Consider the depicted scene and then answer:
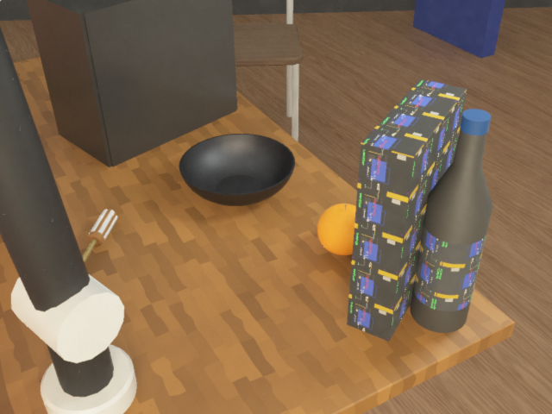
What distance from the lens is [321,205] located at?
1.071 metres

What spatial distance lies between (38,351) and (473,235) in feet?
1.854

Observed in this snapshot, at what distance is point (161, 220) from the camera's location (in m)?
1.042

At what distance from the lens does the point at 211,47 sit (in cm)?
123.3

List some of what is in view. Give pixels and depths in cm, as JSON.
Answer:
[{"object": "screwdriver", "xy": [100, 230], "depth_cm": 98.1}, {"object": "box", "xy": [398, 201], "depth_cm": 69.7}]

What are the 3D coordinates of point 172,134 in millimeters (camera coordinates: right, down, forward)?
(-206, -143, 1251)

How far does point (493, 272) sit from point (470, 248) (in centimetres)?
148.6

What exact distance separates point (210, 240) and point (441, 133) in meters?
0.419

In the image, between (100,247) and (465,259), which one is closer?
(465,259)

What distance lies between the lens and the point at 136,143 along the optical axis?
1196 mm

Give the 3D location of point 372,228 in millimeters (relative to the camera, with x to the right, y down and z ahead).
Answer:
(112, 25, 737)

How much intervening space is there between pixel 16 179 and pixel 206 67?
0.758 meters

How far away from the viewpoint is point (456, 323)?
828mm

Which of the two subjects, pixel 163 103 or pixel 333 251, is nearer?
pixel 333 251

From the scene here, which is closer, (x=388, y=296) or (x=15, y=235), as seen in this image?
(x=15, y=235)

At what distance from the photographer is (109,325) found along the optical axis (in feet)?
2.200

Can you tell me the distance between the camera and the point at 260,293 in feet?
2.946

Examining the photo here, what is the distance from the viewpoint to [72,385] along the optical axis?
70.3cm
